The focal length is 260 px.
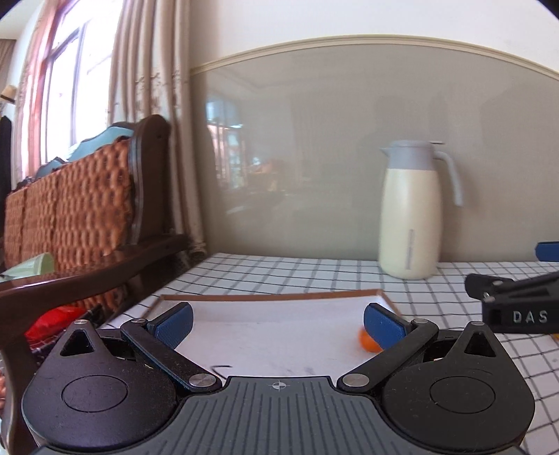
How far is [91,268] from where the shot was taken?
41.9 cm

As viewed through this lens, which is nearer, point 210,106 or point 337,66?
point 337,66

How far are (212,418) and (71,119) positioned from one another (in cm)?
169.5

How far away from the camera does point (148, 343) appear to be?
7.5cm

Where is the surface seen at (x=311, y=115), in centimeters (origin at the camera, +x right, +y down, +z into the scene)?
(8.0, -31.6, 60.2)

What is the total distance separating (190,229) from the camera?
0.731 meters

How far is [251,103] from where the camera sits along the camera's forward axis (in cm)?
63.8

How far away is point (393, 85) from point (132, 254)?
28.59 inches

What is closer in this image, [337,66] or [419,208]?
[419,208]

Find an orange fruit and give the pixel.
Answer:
[367,341]

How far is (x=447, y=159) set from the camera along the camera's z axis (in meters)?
0.425

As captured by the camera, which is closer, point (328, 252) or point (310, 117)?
point (310, 117)

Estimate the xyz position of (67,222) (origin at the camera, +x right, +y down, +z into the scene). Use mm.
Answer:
(-719, -66, 675)

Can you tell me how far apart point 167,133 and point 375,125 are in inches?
22.06

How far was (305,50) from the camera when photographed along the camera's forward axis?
555mm

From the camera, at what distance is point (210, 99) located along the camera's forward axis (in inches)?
26.32

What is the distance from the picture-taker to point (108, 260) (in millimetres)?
478

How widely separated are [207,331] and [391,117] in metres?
0.604
